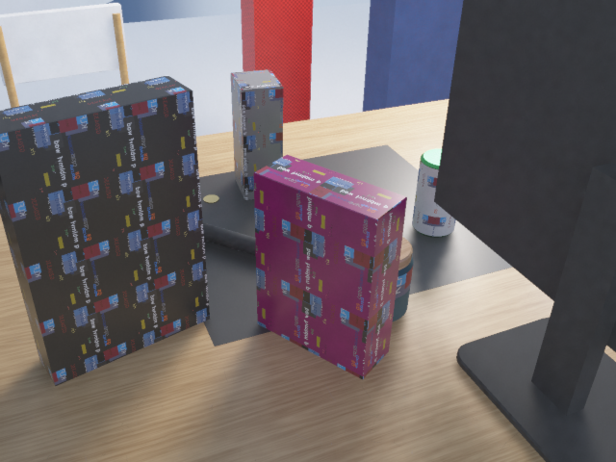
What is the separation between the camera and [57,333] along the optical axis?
69.7cm

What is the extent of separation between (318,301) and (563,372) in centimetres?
27.0

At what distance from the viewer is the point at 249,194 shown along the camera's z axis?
3.540ft

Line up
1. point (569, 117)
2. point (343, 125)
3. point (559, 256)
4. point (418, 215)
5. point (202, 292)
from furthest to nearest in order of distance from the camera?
point (343, 125) → point (418, 215) → point (202, 292) → point (559, 256) → point (569, 117)

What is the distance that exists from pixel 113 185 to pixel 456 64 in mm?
424

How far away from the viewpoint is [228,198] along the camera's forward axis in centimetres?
108.7

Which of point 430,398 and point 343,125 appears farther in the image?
point 343,125

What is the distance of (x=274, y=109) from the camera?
101.2 cm

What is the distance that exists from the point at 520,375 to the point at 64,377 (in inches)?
20.19

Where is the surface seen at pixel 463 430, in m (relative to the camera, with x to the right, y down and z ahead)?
(0.164, 0.210, 0.689)

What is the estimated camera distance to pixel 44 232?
0.64 metres

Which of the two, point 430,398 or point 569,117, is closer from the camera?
point 569,117

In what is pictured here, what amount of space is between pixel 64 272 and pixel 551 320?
1.664 feet

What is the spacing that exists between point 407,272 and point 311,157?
1.586ft

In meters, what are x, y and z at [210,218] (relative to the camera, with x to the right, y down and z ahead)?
(-0.154, -0.019, 1.032)

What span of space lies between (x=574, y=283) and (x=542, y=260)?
7.7cm

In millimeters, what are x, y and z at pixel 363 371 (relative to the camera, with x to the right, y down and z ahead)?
(62, 158, 738)

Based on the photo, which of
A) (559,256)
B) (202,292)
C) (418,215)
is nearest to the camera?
(559,256)

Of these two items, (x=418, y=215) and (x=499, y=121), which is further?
(x=418, y=215)

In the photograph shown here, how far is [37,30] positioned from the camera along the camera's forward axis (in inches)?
84.01

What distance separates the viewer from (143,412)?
2.296ft

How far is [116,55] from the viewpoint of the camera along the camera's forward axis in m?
2.30

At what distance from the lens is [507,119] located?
2.370ft
